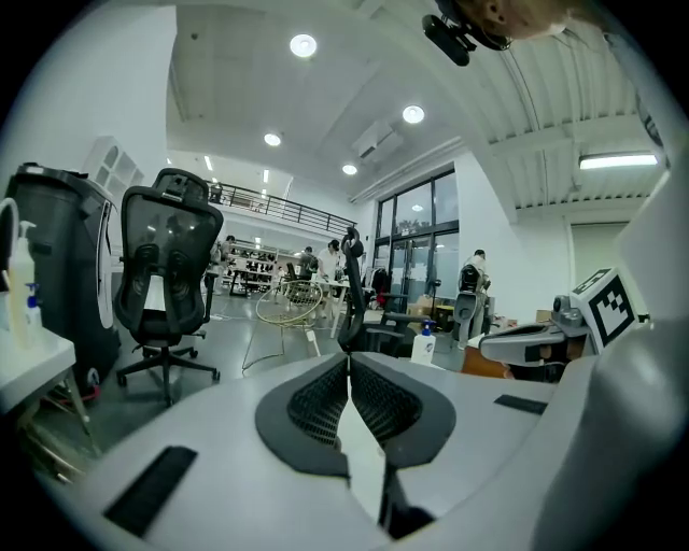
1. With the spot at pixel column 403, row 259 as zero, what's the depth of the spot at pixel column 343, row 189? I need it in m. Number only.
1.56
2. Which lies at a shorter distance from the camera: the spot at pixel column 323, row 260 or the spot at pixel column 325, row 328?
spot at pixel column 325, row 328
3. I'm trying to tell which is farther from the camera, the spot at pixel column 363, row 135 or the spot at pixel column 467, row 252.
spot at pixel column 363, row 135
